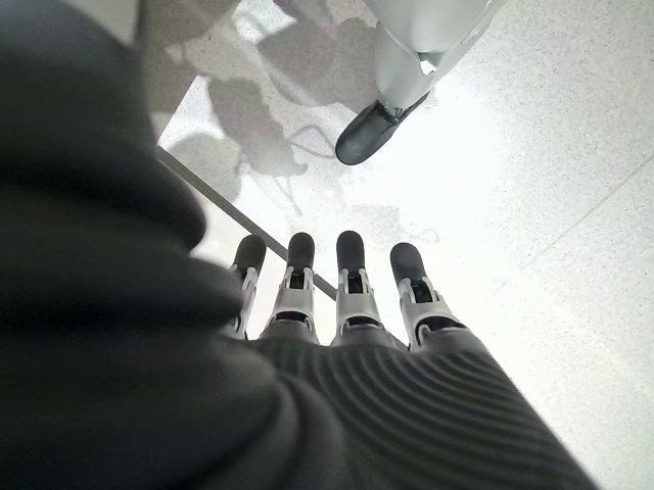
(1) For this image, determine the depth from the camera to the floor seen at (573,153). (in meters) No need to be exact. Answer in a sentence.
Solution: The distance from the camera to the floor seen at (573,153) is 0.46 m.
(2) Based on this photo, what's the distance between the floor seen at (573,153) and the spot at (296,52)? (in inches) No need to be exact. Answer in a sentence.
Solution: distance from the floor seen at (573,153) to the spot at (296,52) is roughly 18 in
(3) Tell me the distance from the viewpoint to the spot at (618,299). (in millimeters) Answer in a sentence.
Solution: The spot at (618,299) lies at roughly 488 mm from the camera.
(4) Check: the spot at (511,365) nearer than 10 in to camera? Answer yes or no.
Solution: no
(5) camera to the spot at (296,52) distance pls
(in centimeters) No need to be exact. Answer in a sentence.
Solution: The spot at (296,52) sits 49 cm from the camera.
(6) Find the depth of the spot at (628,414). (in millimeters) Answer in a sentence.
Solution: The spot at (628,414) sits 487 mm from the camera.
